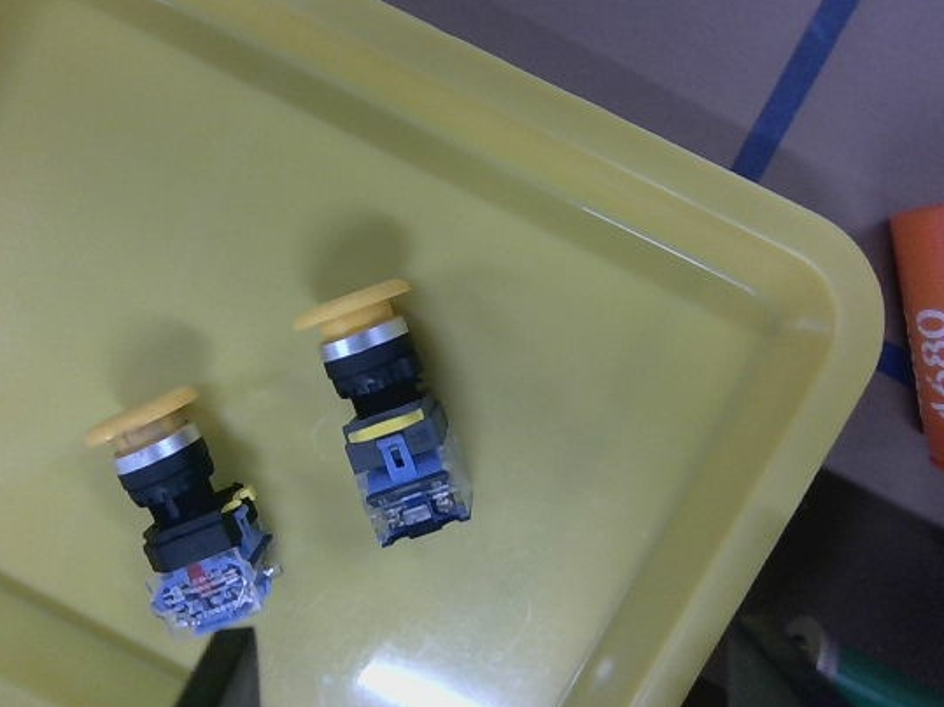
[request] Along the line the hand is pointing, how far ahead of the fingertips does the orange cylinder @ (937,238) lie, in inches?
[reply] 3.1in.
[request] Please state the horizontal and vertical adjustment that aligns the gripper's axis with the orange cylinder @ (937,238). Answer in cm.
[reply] Right by 13.1cm, up by 8.1cm.
